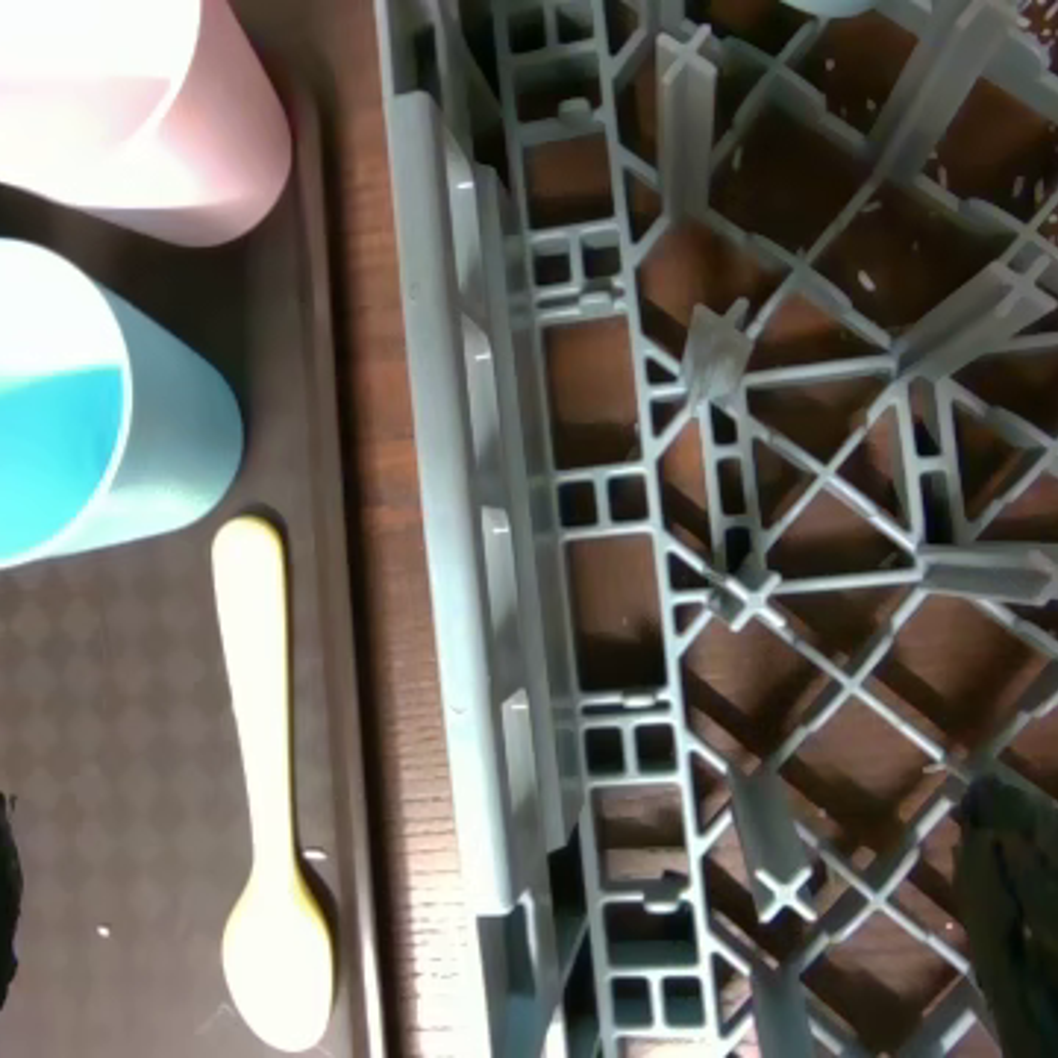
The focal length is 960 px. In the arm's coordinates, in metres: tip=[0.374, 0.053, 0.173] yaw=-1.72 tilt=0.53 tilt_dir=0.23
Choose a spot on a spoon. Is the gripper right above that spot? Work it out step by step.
Spoon: pixel (277, 938)
Where the gripper would land: (599, 689)
Error right in the image ≈ -0.096 m
Error up in the image ≈ -0.077 m
Image right, in the arm's axes = (cos(yaw), sin(yaw)) = (cos(-1.72), sin(-1.72)) = (-0.149, -0.989)
Image up, in the arm's axes = (-sin(yaw), cos(yaw)) = (0.989, -0.149)
Move = error right * image right + error up * image up = -0.096 * (-0.149, -0.989) + (-0.077) * (0.989, -0.149) = (-0.062, 0.106) m
Goal = tip + move = (0.374, 0.053) + (-0.062, 0.106) = (0.312, 0.159) m
Length of the move = sqrt((-0.062)^2 + 0.106^2) = 0.123 m
Lined up (within 0.02 m)? 0.123 >= 0.02, so no
